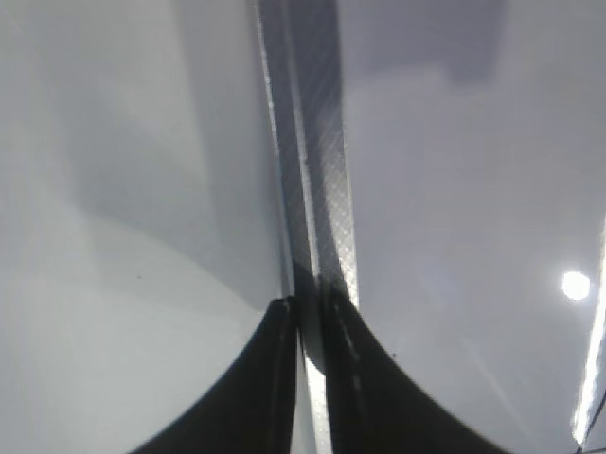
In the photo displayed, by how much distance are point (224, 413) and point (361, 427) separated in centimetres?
2.1

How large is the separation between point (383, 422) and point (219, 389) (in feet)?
0.089

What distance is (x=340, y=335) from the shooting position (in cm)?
9.8

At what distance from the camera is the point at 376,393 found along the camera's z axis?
0.077 metres

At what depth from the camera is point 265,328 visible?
0.327 feet

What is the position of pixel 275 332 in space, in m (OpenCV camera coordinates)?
(-0.006, 0.025, 0.097)

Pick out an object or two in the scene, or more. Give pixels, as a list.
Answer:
- grey frame strip (317, 170)

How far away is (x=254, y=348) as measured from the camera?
0.301 ft

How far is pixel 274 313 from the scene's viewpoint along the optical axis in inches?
4.23

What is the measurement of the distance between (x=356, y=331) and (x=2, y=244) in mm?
103

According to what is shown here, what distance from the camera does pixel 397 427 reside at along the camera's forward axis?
2.65 inches

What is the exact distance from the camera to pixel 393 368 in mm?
85

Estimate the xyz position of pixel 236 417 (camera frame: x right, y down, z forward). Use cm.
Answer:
(-1.0, 3.1, 7.0)

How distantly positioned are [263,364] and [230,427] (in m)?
0.020

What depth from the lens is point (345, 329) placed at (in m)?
0.098
